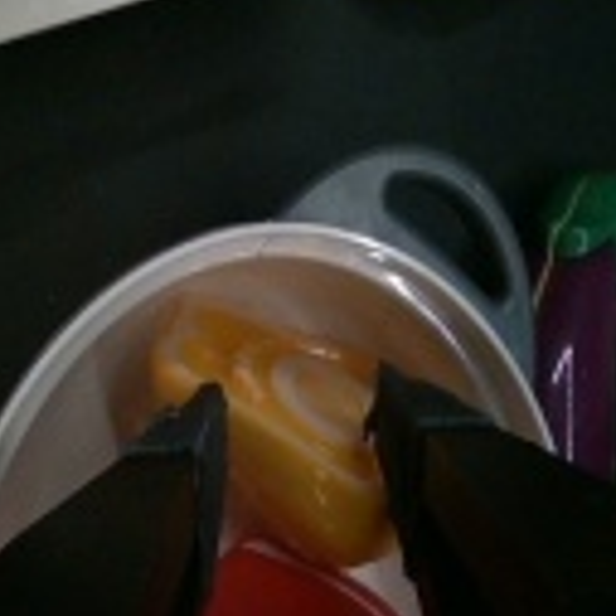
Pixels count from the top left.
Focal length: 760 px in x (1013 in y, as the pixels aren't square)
<question>I'd like to know how much farther point (502,2) is than point (152,157) from where the camera is. Use m.</question>
<answer>0.029 m</answer>
<question>I'd like to know how much farther point (477,41) is than point (123,206) from where the camera is. Use m.</question>
<answer>0.029 m</answer>
<question>Are the camera and point (259,167) more than 0.1 m apart?</question>
<answer>Yep</answer>
<question>Give me the depth of point (322,123). Use m.</question>
<answer>0.195 m</answer>
<question>What depth does the camera see point (133,26) at? Use m.</question>
<answer>0.179 m</answer>
<question>Distance between point (502,2) and point (152,157) please
Use m.</question>
<answer>0.101 m</answer>
